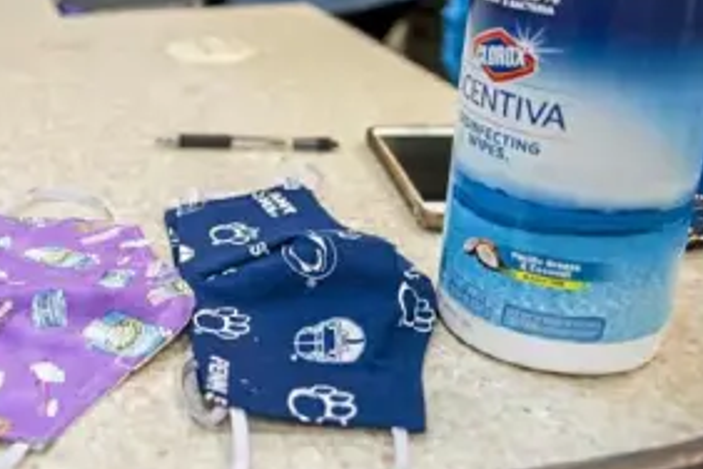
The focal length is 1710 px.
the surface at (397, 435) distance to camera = 82.7 cm
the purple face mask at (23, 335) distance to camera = 89.6 cm
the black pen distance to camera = 123.1 cm
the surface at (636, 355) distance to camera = 86.5 cm
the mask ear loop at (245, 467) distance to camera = 80.4 cm
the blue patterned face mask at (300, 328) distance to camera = 89.7 cm
